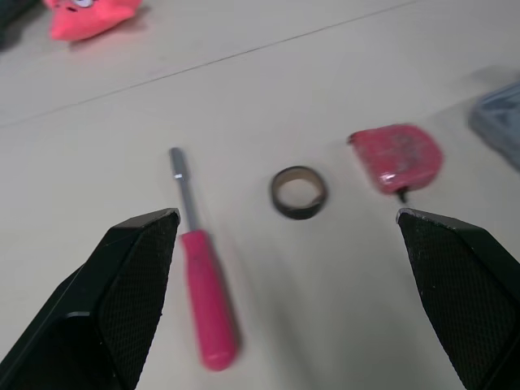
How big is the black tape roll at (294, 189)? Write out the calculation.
Real span ≈ 4.2 cm
Opposite edges: (278, 173), (317, 211)
Apparent span = √((317 − 278)² + (211 − 173)²) = 54 px
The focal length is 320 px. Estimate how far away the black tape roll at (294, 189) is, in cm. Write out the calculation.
Distance = focal length × real span / apparent span = 320 × 4.2 / 54 = 24.9 cm
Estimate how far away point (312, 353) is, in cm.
17.7
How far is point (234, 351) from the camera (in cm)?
17.5
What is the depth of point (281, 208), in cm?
23.3
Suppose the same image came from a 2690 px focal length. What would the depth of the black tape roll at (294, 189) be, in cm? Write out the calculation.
Distance = focal length × real span / apparent span = 2690 × 4.2 / 54 = 209.2 cm
